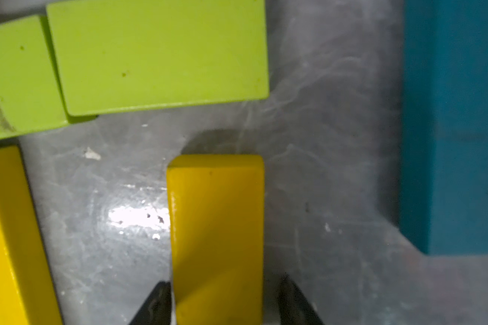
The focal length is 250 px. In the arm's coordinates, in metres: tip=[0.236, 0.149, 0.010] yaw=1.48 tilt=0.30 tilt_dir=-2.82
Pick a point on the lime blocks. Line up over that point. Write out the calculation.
Lime blocks: pixel (119, 51)
Going straight down, the gripper lands at: (216, 296)
Error right in the image ≈ -0.026 m
Error up in the image ≈ 0.080 m
Image right, in the arm's axes = (cos(yaw), sin(yaw)) = (cos(1.48), sin(1.48)) = (0.091, 0.996)
Image up, in the arm's axes = (-sin(yaw), cos(yaw)) = (-0.996, 0.091)
Move = error right · image right + error up · image up = -0.026 · (0.091, 0.996) + 0.080 · (-0.996, 0.091) = (-0.082, -0.019) m
Goal = tip + move = (0.236, 0.149) + (-0.082, -0.019) = (0.154, 0.130) m
Length of the move = √((-0.082)² + (-0.019)²) = 0.084 m
Lined up before the move (within 0.02 m)? 0.084 ≥ 0.02, so no
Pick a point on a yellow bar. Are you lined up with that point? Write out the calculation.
Yellow bar: pixel (216, 213)
Going straight down, the gripper lands at: (216, 296)
Error right in the image ≈ 0.002 m
Error up in the image ≈ 0.036 m
Image right, in the arm's axes = (cos(yaw), sin(yaw)) = (cos(1.48), sin(1.48)) = (0.091, 0.996)
Image up, in the arm's axes = (-sin(yaw), cos(yaw)) = (-0.996, 0.091)
Move = error right · image right + error up · image up = 0.002 · (0.091, 0.996) + 0.036 · (-0.996, 0.091) = (-0.036, 0.005) m
Goal = tip + move = (0.236, 0.149) + (-0.036, 0.005) = (0.200, 0.154) m
Length of the move = √((-0.036)² + 0.005²) = 0.036 m
Lined up (within 0.02 m)? 0.036 ≥ 0.02, so no
